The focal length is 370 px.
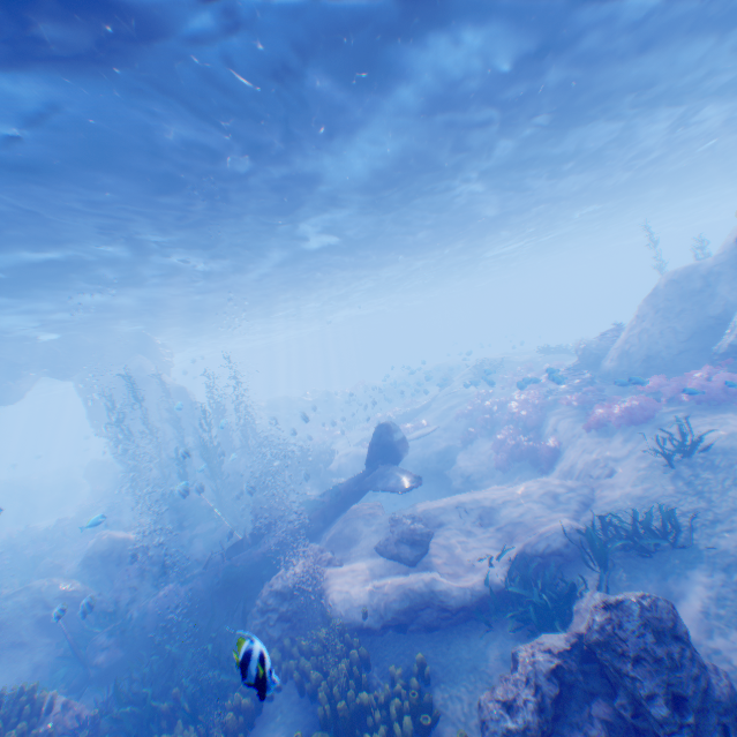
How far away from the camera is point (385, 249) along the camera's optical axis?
25491mm

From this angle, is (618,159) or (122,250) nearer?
(122,250)

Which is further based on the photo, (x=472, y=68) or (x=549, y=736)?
(x=472, y=68)

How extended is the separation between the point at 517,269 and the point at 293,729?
61.4 metres

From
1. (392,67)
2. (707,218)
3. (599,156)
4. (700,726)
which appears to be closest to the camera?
(700,726)

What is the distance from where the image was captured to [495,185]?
61.2 ft

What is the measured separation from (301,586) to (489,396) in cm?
1936

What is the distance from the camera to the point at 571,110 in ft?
43.3

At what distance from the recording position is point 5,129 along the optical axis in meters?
7.75

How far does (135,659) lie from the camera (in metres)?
9.41

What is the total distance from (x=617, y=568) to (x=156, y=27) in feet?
45.0

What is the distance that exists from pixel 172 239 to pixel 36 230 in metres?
4.28

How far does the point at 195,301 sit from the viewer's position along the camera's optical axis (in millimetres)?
25877

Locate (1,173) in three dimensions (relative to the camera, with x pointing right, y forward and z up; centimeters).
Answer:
(-893, 896, 474)

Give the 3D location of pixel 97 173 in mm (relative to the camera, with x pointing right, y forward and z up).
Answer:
(-7278, 9886, 5230)

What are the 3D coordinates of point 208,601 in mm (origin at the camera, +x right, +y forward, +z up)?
(-4452, 10243, -6467)

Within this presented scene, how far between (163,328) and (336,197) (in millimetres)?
23652

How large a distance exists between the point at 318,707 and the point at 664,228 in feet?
242

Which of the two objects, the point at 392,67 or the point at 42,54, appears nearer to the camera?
the point at 42,54

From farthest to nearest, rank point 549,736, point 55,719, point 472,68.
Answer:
point 472,68 > point 55,719 > point 549,736

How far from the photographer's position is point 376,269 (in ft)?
102

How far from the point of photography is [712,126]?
18.5 meters

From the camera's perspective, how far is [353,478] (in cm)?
1299
